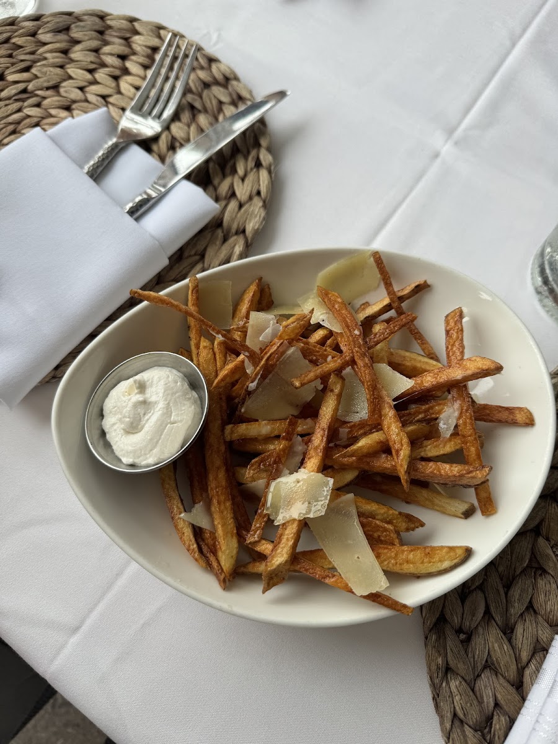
Q: Before the grasp: does the silver fork at column 150, row 103 fit within a 7cm grip aperture? (yes/no)
A: Yes.
Q: Can you tell whether the shaved parmesan cheese at column 348, row 546 is broader than 1cm? (yes/no)
A: Yes.
Q: Which sits closer to the camera, the silver fork at column 150, row 103 or the french fry at column 219, row 468, in this frame?
A: The french fry.
Q: Estimate depth: the butter knife at column 201, row 150.
A: 48.6cm.
Q: Judging by the image, how wide do you think the pile of french fries at column 332, row 439 is?
A: 19.1cm.
Q: The french fry at column 219, row 468: how long?
A: 12.0cm.
Q: From the image, estimate how long the shaved parmesan cheese at column 348, row 546 really is.
A: 4.6cm.
Q: Does the white dipping sauce at column 151, row 416 measure wider than 10cm across? (yes/no)
A: No.
